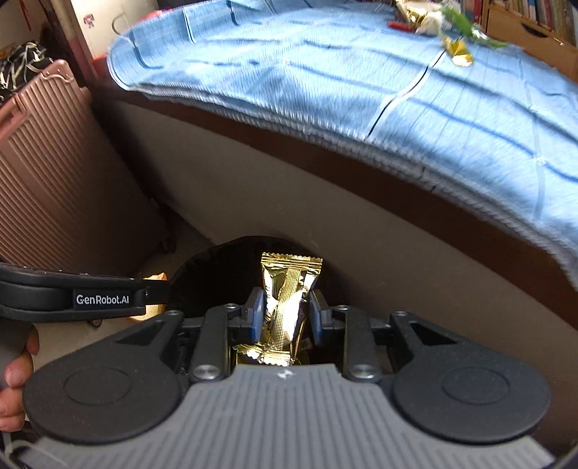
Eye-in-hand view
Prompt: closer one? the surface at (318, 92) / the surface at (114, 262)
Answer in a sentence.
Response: It's the surface at (318, 92).

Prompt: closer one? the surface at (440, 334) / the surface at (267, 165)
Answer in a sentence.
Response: It's the surface at (440, 334).

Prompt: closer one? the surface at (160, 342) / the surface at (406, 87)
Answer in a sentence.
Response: It's the surface at (160, 342).

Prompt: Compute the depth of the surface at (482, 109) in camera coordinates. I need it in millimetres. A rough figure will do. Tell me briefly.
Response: Maybe 150 mm.

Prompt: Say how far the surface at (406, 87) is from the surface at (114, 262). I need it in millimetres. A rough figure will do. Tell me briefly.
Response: Estimated: 924 mm.

